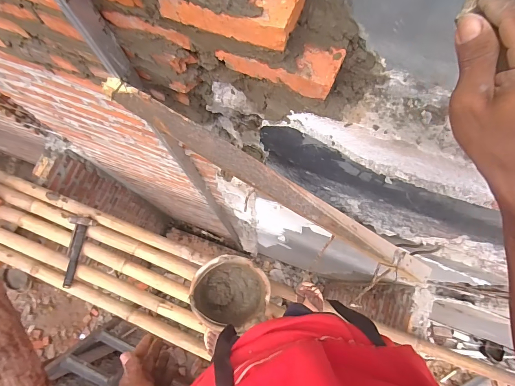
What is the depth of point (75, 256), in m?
1.406
